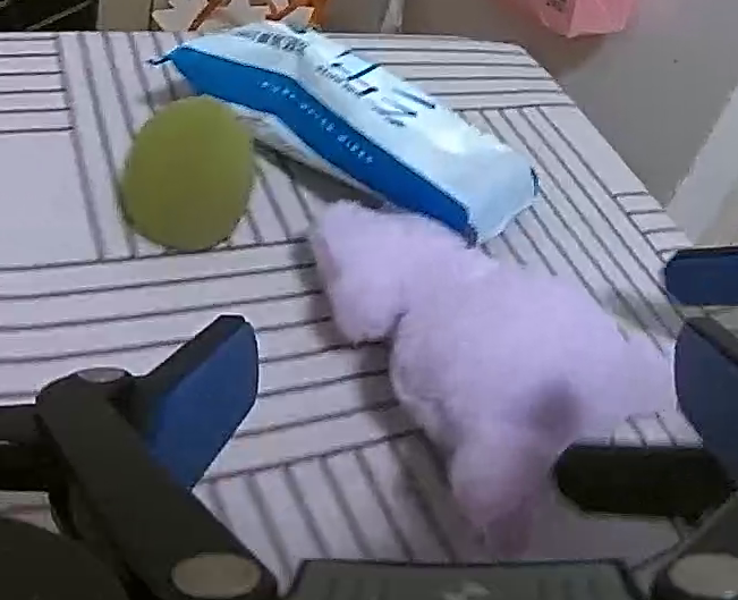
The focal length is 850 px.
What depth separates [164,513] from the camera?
0.252 ft

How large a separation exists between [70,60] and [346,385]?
0.545ft

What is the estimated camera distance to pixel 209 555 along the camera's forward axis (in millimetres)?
70

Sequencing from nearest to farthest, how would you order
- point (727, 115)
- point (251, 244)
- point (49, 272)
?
point (49, 272)
point (251, 244)
point (727, 115)

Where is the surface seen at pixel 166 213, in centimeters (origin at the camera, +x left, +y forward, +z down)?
(6.0, 24.4, -2.4)

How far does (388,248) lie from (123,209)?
0.09 m

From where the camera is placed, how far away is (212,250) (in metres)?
0.26

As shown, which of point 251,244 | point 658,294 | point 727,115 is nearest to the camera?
point 251,244

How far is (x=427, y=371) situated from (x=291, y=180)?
0.11 m

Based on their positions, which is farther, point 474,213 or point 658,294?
point 658,294

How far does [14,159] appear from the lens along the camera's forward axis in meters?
0.26

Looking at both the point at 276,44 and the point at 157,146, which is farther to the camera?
the point at 276,44

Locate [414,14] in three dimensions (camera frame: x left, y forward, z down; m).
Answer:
(-0.060, 1.115, -0.391)

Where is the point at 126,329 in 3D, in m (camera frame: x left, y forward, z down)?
(0.068, 0.231, 0.010)

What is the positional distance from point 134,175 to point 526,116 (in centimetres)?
18.6

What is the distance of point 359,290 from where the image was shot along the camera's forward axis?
0.734 ft

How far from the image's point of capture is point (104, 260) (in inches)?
9.66

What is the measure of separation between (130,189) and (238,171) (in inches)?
1.32

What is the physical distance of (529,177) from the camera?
310 millimetres

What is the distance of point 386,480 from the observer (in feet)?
0.73

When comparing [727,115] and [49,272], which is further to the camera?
[727,115]

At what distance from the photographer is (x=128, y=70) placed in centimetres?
30.5

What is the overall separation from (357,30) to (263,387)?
0.99 metres
